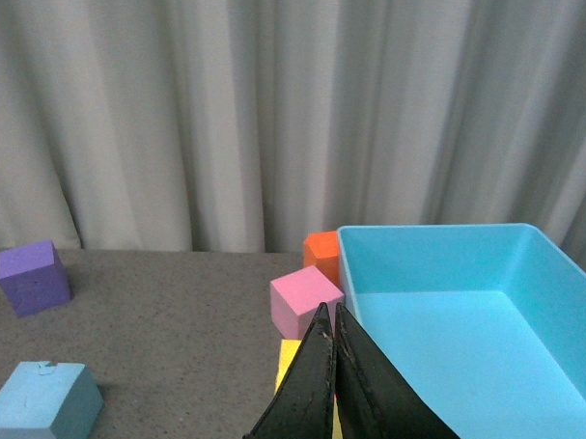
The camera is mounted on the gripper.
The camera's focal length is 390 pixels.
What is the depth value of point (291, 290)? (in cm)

About 41.2 centimeters

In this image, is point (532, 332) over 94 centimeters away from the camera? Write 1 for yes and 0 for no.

0

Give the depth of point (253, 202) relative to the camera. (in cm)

About 55.0 centimeters

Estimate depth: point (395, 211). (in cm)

About 57.3 centimeters

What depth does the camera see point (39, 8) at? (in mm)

About 436 millimeters

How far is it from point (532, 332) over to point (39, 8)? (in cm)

About 67.8 centimeters

